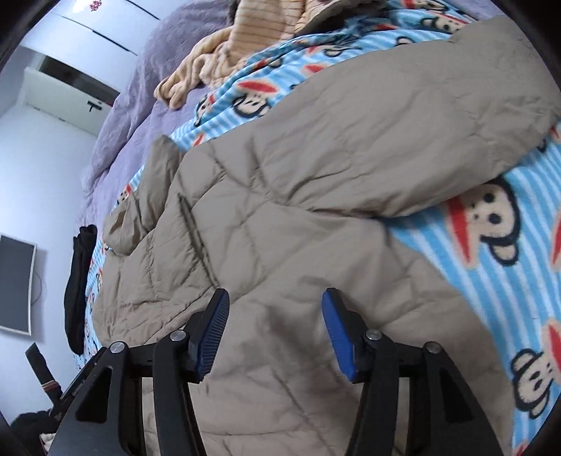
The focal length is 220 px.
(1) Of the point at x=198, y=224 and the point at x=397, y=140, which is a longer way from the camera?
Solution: The point at x=198, y=224 is deeper.
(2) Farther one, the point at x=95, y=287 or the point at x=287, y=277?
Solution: The point at x=95, y=287 is the more distant one.
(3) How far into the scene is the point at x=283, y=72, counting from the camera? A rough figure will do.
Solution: About 22 centimeters from the camera.
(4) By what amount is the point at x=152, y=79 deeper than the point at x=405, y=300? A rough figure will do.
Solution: Just about 35 centimeters.
